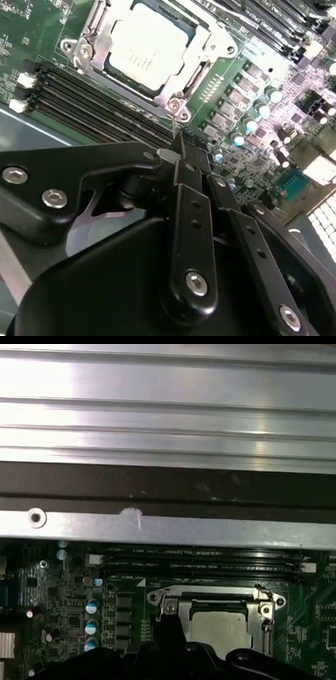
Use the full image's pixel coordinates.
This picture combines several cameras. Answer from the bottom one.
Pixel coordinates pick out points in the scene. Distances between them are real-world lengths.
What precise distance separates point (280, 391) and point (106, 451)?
0.15 meters

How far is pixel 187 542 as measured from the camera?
7.2 cm

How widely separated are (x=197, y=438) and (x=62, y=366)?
0.13 m

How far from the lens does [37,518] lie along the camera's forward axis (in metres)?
0.07

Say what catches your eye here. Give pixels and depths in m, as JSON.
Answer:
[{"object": "case wall", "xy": [150, 524], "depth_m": 0.071}]

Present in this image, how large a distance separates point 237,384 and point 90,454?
0.14 meters

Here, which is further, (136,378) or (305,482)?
(136,378)

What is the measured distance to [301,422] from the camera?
0.26 m

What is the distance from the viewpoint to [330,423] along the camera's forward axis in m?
0.26

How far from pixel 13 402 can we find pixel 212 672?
0.24 meters

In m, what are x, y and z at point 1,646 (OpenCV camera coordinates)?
(-0.107, 0.087, 0.183)

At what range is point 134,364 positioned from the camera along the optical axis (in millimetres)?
242

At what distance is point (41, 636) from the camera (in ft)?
0.70

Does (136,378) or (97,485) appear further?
(136,378)

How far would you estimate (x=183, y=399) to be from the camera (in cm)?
24.7

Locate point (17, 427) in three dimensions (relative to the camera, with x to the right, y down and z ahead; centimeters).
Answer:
(-12.4, -7.0, 23.6)

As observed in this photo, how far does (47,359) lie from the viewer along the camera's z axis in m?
0.24

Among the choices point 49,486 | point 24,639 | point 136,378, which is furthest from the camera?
point 136,378
